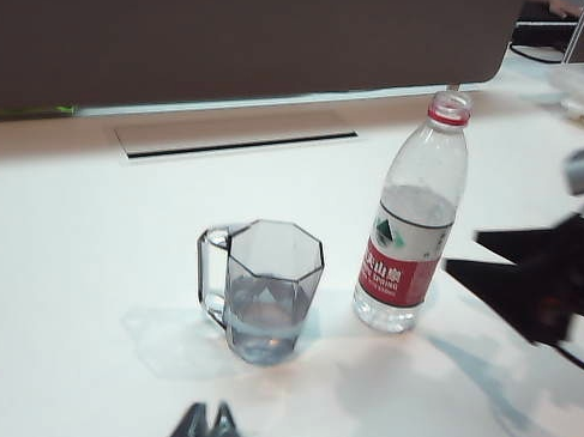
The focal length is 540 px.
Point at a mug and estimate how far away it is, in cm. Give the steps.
Location: (275, 260)
Edge pixels: (260, 220), (260, 364)
Size in pixels = 364 − 220 = 144 px
Actual size ≈ 12.3 cm
Distance from the camera = focal length × actual size / size in pixels = 540 × 12.3 / 144 = 46.1 cm
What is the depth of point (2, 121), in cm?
80.1
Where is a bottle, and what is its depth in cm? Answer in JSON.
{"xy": [425, 181], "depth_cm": 44.7}
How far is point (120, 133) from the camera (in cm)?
81.0
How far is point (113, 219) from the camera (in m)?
0.628
